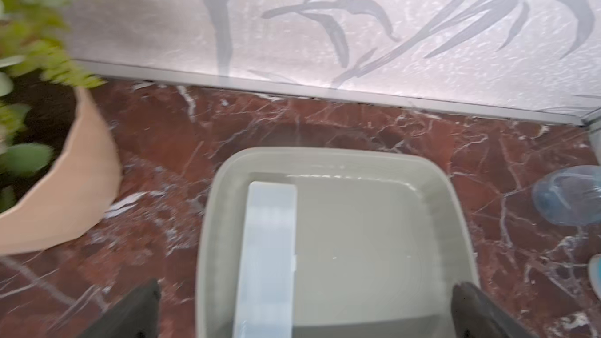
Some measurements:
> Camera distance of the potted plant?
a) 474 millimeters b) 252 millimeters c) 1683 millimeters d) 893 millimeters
b
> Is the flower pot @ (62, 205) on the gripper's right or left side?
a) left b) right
a
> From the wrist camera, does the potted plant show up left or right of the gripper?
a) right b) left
b
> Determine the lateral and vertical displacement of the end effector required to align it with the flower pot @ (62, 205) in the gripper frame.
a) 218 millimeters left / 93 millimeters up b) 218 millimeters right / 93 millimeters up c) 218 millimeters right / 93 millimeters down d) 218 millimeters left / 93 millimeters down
d
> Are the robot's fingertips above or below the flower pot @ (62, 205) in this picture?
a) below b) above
a
